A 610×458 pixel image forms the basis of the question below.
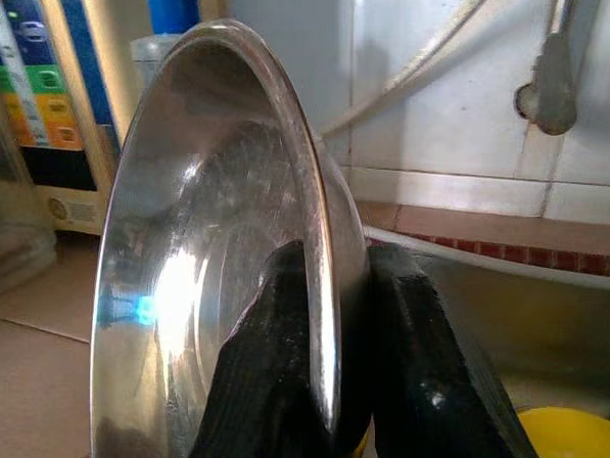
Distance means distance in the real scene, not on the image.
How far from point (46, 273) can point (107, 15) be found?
208 mm

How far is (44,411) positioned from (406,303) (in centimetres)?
23.2

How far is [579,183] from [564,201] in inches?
0.81

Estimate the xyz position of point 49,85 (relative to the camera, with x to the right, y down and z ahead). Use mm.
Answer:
(-176, -99, 278)

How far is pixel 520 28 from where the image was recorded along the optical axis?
1.101 ft

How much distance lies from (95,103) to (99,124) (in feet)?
0.045

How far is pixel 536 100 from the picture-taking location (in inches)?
12.02

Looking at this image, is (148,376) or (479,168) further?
(479,168)

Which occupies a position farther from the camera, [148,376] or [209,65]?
[148,376]

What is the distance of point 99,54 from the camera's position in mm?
253

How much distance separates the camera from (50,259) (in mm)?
334

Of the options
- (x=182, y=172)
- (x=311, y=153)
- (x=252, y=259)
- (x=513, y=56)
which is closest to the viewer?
(x=311, y=153)

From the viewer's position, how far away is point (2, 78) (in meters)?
0.289

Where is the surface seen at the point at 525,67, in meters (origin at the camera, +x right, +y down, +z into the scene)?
(0.189, -0.138, 0.349)

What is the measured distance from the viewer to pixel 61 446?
198 millimetres

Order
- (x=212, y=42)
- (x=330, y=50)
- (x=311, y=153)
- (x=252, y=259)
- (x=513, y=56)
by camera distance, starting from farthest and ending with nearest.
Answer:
(x=330, y=50), (x=513, y=56), (x=252, y=259), (x=212, y=42), (x=311, y=153)

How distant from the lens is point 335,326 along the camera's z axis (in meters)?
0.061

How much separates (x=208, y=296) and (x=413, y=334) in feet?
0.426

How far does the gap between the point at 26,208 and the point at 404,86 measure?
1.104 feet

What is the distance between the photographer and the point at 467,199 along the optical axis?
41.1cm

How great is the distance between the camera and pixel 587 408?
0.350 metres

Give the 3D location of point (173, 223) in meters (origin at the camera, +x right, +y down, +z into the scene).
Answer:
(-0.061, -0.003, 0.190)

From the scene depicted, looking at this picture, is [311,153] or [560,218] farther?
[560,218]
